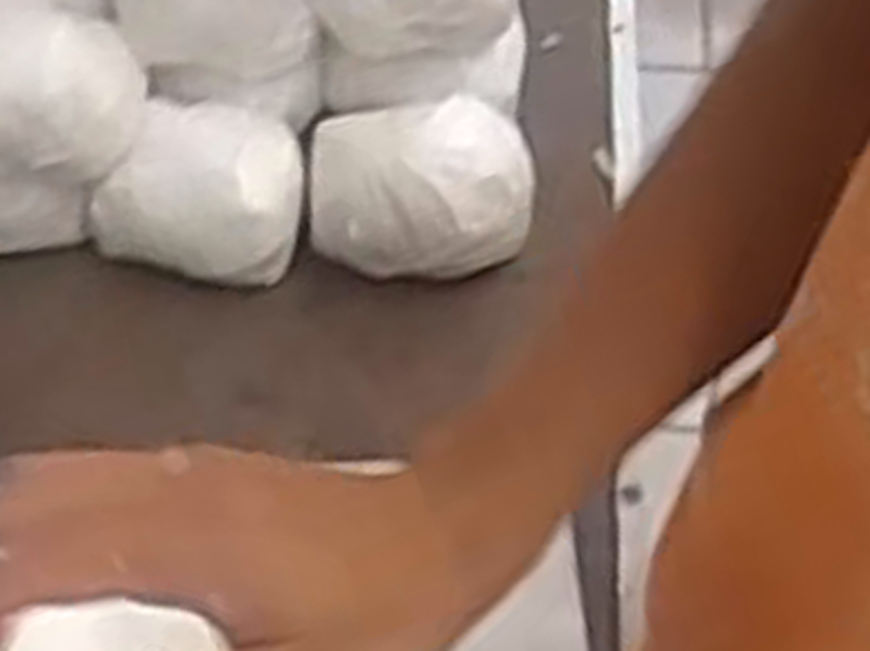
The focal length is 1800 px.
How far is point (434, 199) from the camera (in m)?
0.734
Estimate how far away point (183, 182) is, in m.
0.732
